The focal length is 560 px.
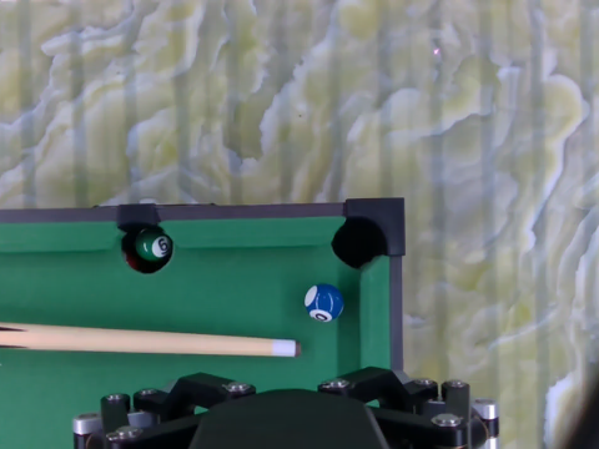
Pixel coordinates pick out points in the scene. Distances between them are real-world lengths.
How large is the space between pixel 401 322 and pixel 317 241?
0.079m

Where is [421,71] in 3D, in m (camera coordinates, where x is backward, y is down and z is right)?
(-0.448, -0.120, 0.096)

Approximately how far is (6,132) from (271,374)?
27.6 centimetres

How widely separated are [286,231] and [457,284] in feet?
0.526

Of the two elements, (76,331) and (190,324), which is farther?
(190,324)

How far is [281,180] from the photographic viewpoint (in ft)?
1.455

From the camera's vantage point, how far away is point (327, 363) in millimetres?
393

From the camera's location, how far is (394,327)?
0.377 m

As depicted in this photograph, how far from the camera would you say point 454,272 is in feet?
1.473

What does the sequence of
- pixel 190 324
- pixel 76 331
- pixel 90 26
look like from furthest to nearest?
pixel 90 26, pixel 190 324, pixel 76 331

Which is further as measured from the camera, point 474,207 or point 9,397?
point 474,207

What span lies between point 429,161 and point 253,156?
139mm

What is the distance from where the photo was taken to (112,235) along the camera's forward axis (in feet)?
1.211

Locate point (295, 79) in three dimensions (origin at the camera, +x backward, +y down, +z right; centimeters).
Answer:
(-44.3, -11.4, -0.3)

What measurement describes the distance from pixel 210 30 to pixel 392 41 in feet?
0.468

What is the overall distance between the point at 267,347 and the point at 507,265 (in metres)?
0.206

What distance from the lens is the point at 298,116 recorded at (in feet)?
1.455

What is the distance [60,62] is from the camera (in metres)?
0.438

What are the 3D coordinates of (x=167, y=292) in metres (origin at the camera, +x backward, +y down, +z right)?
(-0.389, 0.047, -0.091)

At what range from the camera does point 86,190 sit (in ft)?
1.439

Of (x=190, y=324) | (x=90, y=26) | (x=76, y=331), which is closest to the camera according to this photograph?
(x=76, y=331)

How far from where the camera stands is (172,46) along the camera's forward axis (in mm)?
440

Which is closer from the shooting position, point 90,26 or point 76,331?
point 76,331
